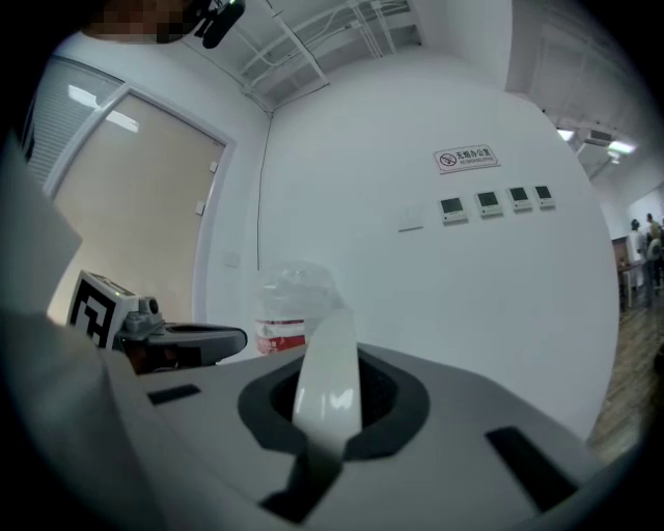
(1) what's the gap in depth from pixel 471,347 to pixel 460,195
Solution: Approximately 7.4 centimeters.
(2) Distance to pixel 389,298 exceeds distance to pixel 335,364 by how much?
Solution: Approximately 44.2 centimeters.
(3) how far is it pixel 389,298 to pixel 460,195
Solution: Approximately 43.6 centimeters.
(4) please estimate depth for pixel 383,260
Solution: Approximately 53.2 centimeters.
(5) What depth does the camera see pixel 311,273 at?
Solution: Approximately 41.4 centimeters.
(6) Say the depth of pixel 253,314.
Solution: Approximately 42.3 centimeters.
